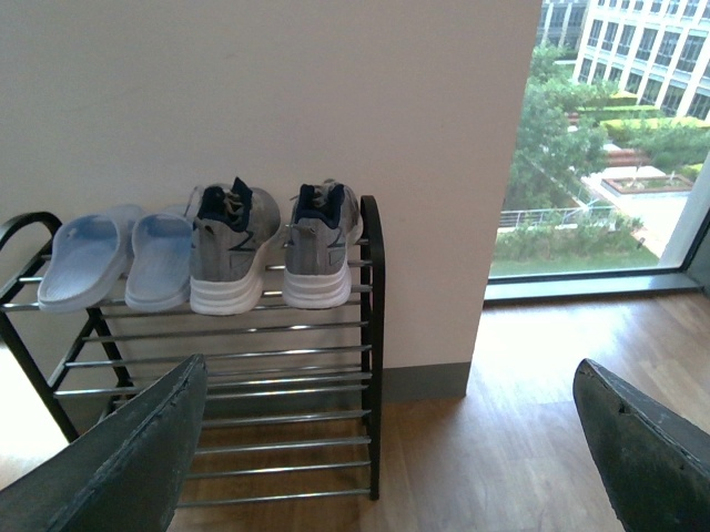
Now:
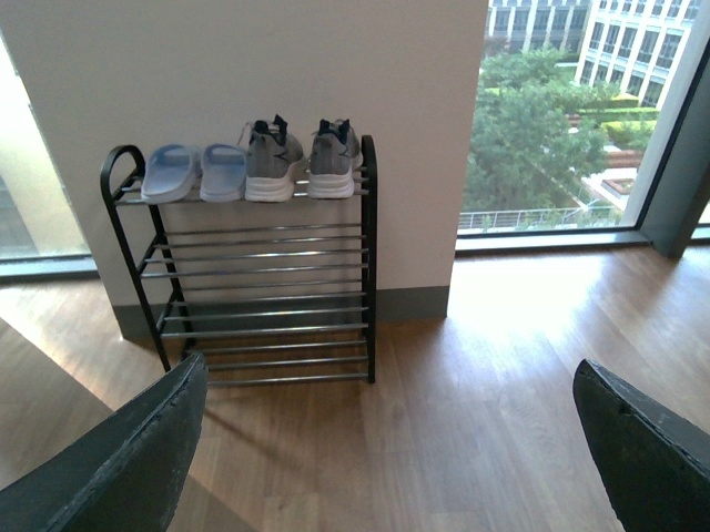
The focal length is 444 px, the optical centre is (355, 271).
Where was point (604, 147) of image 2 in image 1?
[603, 146]
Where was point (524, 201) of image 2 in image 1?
[523, 201]
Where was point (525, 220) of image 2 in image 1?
[525, 220]
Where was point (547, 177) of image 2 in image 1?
[546, 177]
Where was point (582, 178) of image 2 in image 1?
[582, 178]
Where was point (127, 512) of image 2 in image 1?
on the gripper
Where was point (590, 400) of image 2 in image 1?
on the gripper
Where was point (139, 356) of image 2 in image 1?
hidden
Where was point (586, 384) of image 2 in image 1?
on the gripper
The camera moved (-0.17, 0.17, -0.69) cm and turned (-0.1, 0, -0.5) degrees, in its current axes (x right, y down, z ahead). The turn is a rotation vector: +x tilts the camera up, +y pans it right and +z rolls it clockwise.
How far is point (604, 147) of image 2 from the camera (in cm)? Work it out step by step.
In image 1: (603, 146)
Lens distortion: small
Corrected for the turn = (603, 146) rotated by (0.1, 0, 0.5) degrees = (604, 147)
Disparity in x = 604 - 604 = 0 px, too small to triangulate
Estimated depth ≈ 138.5 cm
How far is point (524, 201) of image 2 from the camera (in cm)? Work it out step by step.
In image 1: (523, 201)
Lens distortion: small
Corrected for the turn = (523, 201) rotated by (0.1, 0, 0.5) degrees = (524, 202)
Disparity in y = 202 - 201 = 1 px, too small to triangulate
Estimated depth ≈ 147.0 cm
